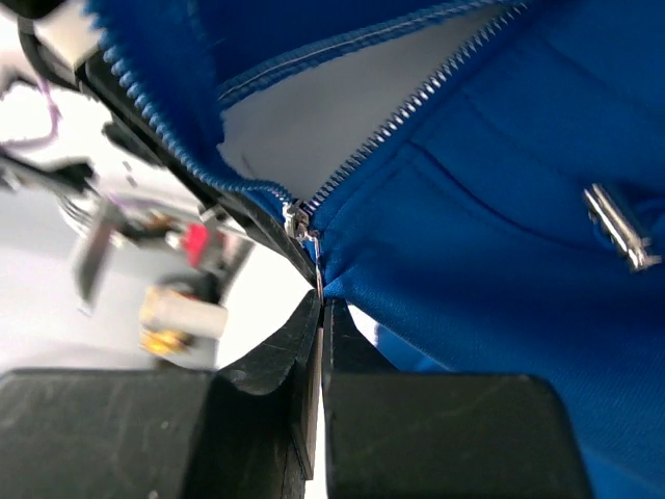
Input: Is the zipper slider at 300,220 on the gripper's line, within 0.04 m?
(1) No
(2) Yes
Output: (2) Yes
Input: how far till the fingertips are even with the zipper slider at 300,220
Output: 0.018 m
